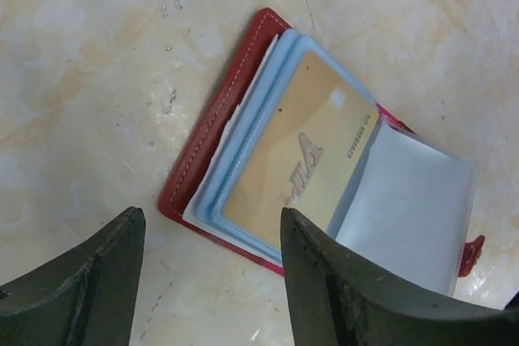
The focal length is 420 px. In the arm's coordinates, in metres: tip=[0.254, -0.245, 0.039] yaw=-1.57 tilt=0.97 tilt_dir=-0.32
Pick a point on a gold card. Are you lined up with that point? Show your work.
Gold card: pixel (301, 163)
Going straight down, the gripper lands at: (184, 213)
Gap right in the image ≈ 0.053 m
Gap up in the image ≈ 0.022 m
Image right, in the arm's axes = (cos(yaw), sin(yaw)) = (cos(-1.57), sin(-1.57)) = (0.001, -1.000)
Image up, in the arm's axes = (-sin(yaw), cos(yaw)) = (1.000, 0.001)
Move = gap right × image right + gap up × image up = 0.053 × (0.001, -1.000) + 0.022 × (1.000, 0.001) = (0.022, -0.053) m
New position = tip + move = (0.254, -0.245) + (0.022, -0.053) = (0.276, -0.298) m
Length of the move = √(0.022² + (-0.053)²) = 0.057 m
Lined up (within 0.02 m)? 0.057 ≥ 0.02, so no
